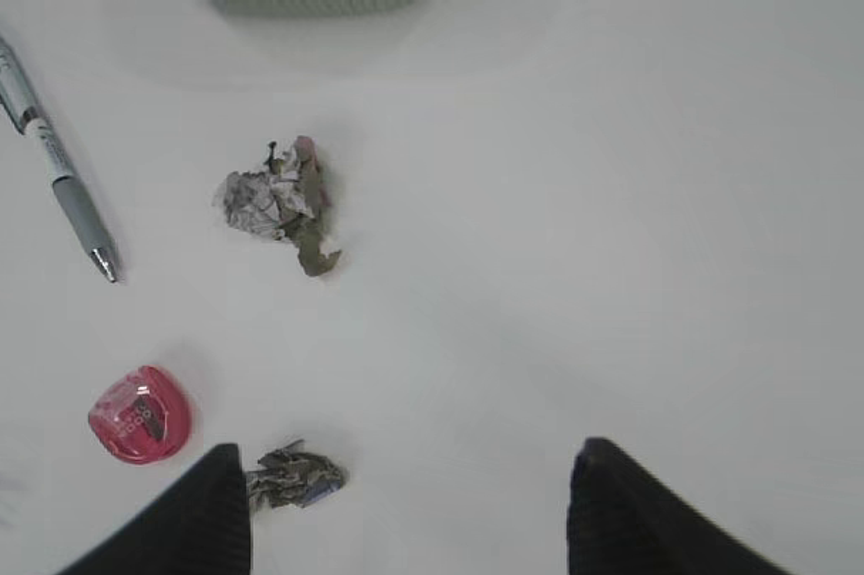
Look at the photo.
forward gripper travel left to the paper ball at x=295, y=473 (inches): 6
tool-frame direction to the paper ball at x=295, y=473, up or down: down
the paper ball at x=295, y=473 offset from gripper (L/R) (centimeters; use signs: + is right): -5
